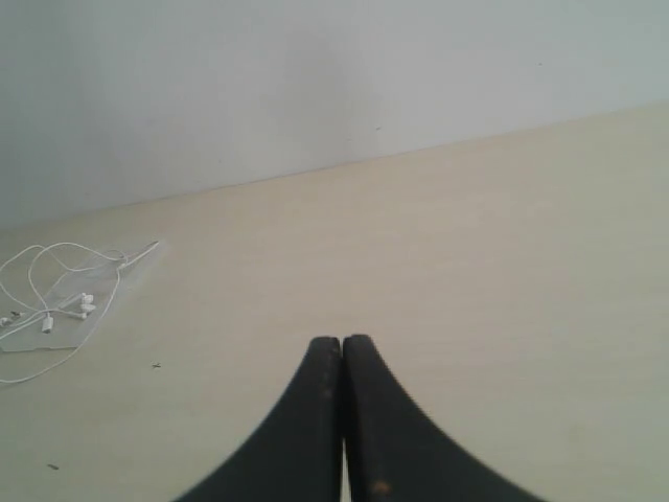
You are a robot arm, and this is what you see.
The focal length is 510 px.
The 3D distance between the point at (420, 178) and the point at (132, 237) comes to 40.5 cm.
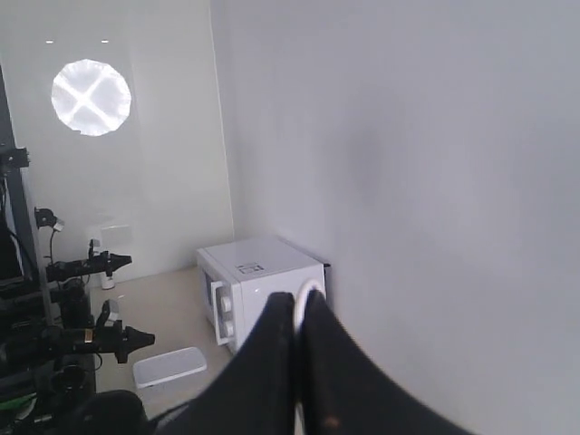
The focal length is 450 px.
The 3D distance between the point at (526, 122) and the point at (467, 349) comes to 46.8 cm.
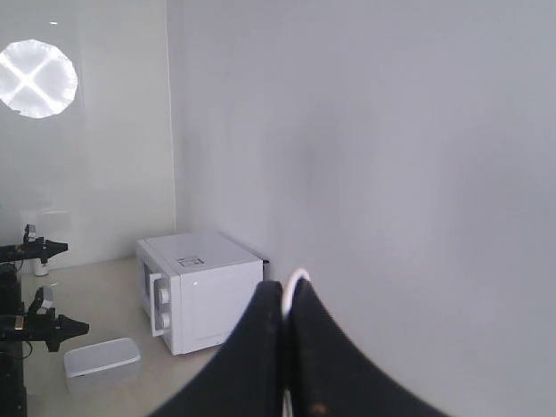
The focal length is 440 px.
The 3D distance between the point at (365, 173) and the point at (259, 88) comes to 53.8 cm.
